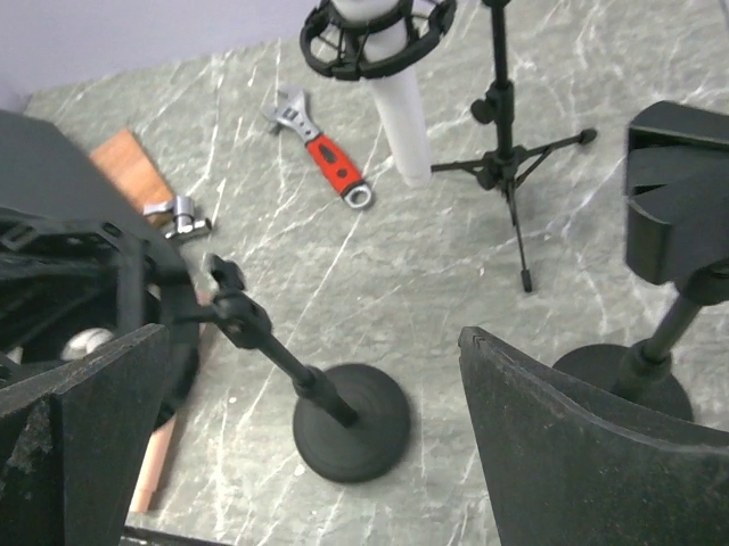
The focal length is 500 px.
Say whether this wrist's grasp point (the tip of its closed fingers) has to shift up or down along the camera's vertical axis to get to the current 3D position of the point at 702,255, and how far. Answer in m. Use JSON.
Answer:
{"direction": "up", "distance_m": 0.024}

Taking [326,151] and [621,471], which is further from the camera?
[326,151]

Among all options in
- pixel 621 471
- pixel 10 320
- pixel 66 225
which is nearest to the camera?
pixel 621 471

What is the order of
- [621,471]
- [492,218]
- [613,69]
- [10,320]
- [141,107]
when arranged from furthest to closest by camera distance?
[141,107] → [613,69] → [492,218] → [10,320] → [621,471]

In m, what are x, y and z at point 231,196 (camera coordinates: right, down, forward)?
(-0.178, -0.103, 0.649)

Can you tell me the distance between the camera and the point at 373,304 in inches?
20.64

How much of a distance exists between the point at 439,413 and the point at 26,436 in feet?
1.353

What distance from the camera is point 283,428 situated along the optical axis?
489mm

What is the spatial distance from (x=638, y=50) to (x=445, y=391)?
1.477ft

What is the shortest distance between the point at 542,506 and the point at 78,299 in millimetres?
213

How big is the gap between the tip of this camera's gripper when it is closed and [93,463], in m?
0.067

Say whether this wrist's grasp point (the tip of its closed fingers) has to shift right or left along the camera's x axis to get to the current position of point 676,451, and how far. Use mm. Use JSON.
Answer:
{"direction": "right", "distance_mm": 51}

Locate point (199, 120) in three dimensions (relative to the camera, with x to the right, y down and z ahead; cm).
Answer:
(-25.3, -23.5, 73.8)

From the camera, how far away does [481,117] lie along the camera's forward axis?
412mm

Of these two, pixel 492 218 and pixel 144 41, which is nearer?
pixel 492 218

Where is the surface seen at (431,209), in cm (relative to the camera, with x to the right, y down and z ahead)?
(7.3, -7.0, 55.8)

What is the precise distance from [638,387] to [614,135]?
12.75 inches

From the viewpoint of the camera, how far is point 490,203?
542 mm

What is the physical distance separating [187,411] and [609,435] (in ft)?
1.715

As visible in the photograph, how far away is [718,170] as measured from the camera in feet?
0.497

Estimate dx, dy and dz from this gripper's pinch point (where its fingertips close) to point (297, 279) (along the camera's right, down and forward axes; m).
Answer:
(-0.061, -0.011, 0.415)

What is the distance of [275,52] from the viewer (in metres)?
0.761

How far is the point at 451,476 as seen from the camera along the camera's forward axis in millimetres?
432

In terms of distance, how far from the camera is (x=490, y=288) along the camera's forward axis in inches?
19.66

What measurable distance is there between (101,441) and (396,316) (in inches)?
16.45

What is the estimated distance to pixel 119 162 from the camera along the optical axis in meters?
0.725

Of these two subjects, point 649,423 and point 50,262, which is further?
point 50,262
